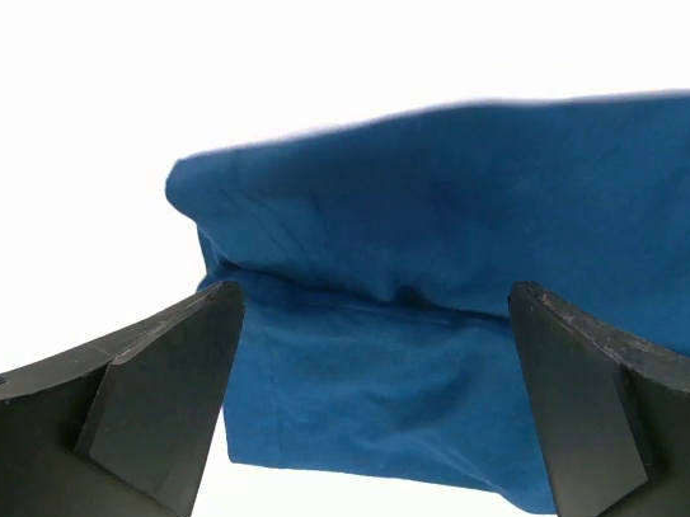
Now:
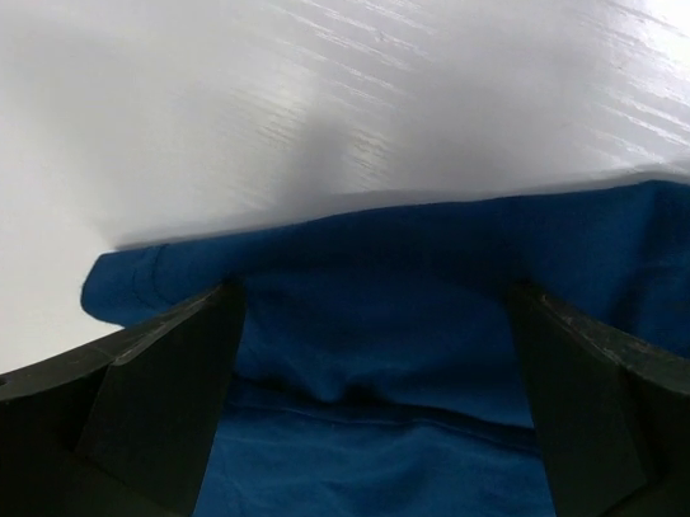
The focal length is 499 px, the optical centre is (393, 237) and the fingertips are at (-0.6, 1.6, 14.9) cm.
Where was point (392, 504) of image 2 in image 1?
[431, 412]
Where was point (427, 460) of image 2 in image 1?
[468, 369]
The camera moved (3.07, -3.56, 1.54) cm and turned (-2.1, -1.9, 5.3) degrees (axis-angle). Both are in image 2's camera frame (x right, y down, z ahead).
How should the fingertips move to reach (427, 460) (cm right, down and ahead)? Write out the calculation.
Same point in image 1: (468, 369)
Lens distortion: small
Without the rotation = (468, 369) rotated by (2.1, 1.9, -5.3) degrees = (495, 342)
Shift in y = 342 - 460 = -118 px
Pixels from centre = 342 - 237 = 105 px
Depth = (focal length * move down - pixels from centre * move ahead) / shift = (499 * (-3.56) - 105 * 1.54) / (-118) = (-1776.44 - 161.7) / (-118) = -1938.14 / (-118) = 16.4 cm
Right of the camera = (x - centre x) * depth / focal length = (427 - 393) * 16.4 / 499 = 1.1 cm
Down from the camera = (y - centre y) * depth / focal length = (460 - 237) * 16.4 / 499 = 7.3 cm
From the fingertips = (right, down, depth) - fingertips = (1.1, 7.3, 16.4) - (-0.6, 1.6, 14.9) = (1.7, 5.7, 1.5) cm
Would closing now pinch that exact spot? no
